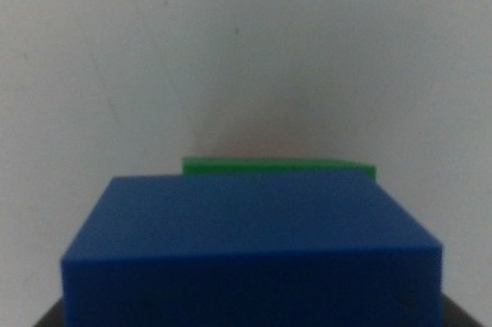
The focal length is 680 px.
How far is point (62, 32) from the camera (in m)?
0.265
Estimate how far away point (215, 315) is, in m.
0.099
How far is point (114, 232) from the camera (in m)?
0.117
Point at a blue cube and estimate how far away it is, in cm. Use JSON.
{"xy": [252, 302], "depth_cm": 9.9}
